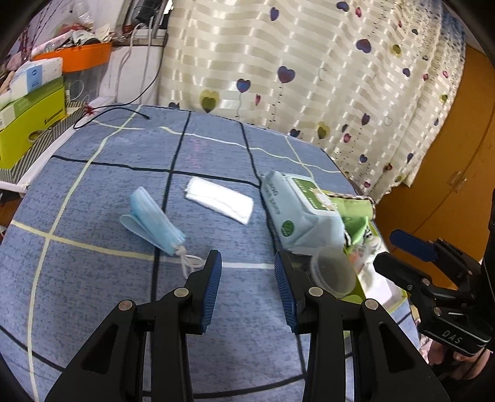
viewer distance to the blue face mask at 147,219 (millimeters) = 193
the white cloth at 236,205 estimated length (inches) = 4.1
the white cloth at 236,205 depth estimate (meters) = 0.281
